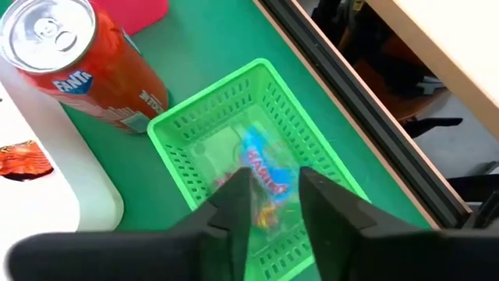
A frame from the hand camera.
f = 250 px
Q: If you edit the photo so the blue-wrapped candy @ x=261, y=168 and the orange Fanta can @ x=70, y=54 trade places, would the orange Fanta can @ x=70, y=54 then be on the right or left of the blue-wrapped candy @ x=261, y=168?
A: right
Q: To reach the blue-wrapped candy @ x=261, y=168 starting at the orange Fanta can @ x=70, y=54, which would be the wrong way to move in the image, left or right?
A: left
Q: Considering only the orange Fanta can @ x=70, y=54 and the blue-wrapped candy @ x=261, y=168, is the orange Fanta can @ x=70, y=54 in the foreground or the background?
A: the foreground
